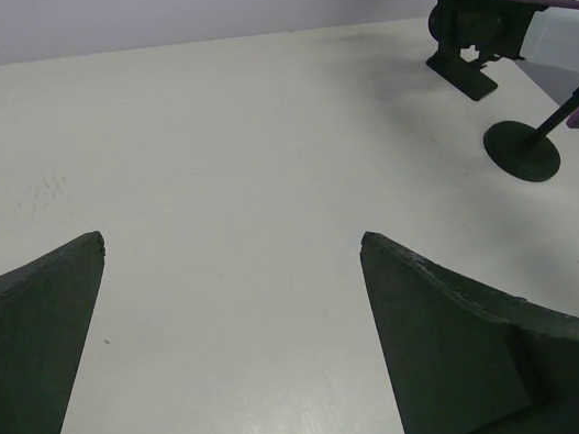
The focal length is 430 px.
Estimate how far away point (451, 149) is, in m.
0.64
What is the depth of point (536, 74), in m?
0.81
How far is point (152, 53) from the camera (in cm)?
66.6
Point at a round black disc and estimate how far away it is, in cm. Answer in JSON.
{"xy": [537, 163], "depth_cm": 63.0}
